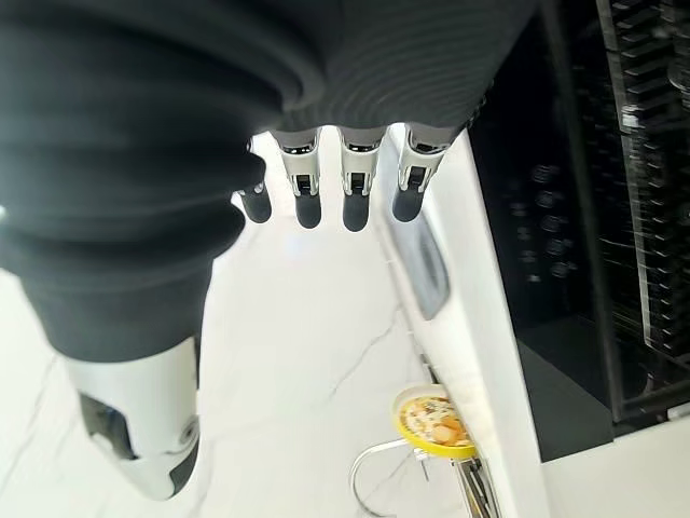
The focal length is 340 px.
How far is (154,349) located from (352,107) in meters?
0.066

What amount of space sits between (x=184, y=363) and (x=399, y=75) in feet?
0.240

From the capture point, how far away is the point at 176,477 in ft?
0.272

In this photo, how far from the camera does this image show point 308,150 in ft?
0.449

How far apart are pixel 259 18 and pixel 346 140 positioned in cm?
8.5

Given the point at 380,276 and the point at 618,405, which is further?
the point at 380,276

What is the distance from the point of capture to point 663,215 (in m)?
0.361

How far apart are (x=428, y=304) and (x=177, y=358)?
0.369m

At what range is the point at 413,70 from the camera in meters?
0.068

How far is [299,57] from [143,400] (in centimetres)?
7.0

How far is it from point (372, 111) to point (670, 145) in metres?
0.436

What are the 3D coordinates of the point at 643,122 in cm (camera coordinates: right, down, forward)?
(31.3, -15.4, 33.3)

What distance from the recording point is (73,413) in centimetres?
81.2

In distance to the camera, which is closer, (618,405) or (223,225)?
(223,225)

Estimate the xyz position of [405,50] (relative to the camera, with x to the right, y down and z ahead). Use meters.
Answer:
(0.014, -0.042, 0.063)

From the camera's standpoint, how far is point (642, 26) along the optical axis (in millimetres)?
306

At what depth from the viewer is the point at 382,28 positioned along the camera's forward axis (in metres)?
0.057

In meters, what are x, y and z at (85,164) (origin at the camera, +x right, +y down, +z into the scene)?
(-0.032, -0.015, 0.044)

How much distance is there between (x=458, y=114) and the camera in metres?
0.086

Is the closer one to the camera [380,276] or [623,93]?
[623,93]

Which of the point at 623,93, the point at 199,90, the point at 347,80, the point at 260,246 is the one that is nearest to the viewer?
the point at 199,90

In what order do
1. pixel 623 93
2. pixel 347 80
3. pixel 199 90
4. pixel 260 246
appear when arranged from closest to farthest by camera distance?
1. pixel 199 90
2. pixel 347 80
3. pixel 623 93
4. pixel 260 246

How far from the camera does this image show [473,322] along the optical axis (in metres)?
0.324
